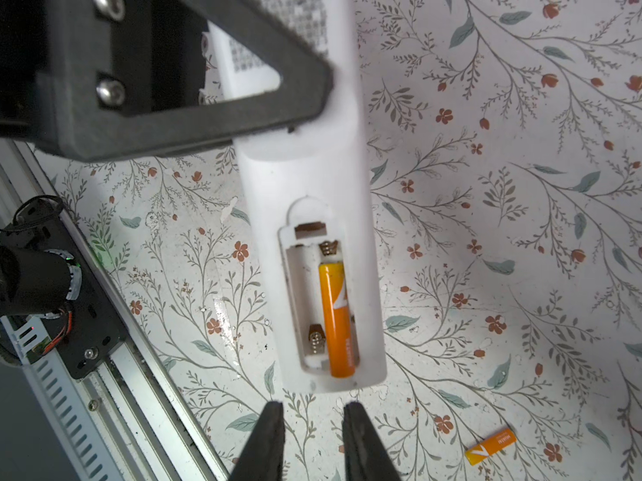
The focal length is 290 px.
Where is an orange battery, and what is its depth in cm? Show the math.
Location: (504, 439)
Edges: (468, 459), (513, 433)
Size in the image = sqrt((513 - 468)^2 + (459 - 433)^2) = 52 px
Real size: about 4.3 cm
Distance = focal length * real size / size in the image = 290 * 4.3 / 52 = 24.0 cm
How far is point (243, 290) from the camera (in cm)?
30.3
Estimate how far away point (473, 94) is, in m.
0.30
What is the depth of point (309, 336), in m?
0.13
